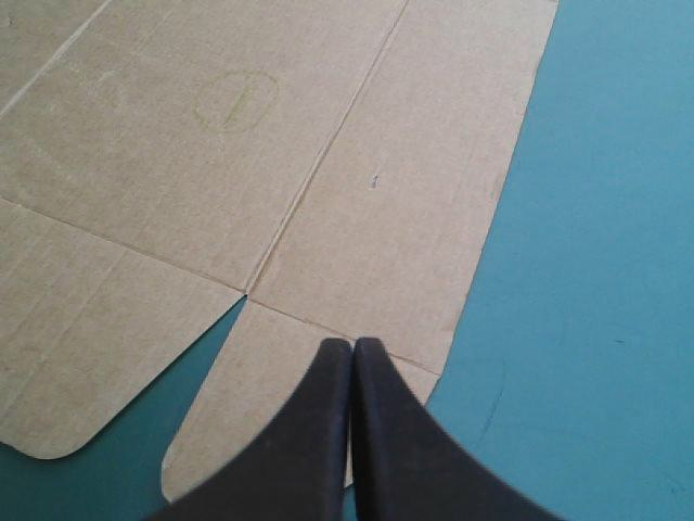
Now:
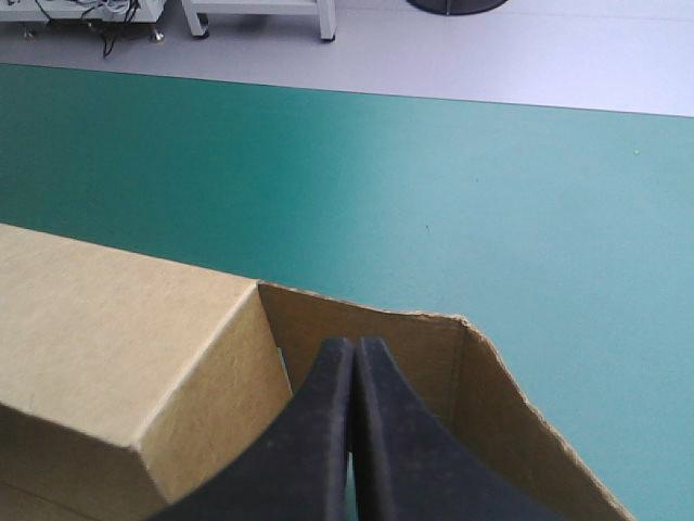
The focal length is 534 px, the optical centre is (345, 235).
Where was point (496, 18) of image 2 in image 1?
out of view
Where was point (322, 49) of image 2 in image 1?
out of view
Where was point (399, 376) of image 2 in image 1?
on the gripper
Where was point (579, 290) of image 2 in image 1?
out of view
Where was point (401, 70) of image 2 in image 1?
out of view
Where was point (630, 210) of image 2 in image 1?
out of view
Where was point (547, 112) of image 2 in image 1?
out of view
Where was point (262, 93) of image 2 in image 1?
out of view
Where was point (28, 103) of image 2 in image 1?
out of view
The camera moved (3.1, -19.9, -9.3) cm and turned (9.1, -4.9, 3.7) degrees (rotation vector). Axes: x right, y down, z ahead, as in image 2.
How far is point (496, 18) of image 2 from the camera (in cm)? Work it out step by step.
Match in image 1: out of view, so can't triangulate
Depth ≈ 246.8 cm
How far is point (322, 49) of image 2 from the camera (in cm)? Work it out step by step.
Match in image 1: out of view, so can't triangulate
Depth ≈ 245.0 cm
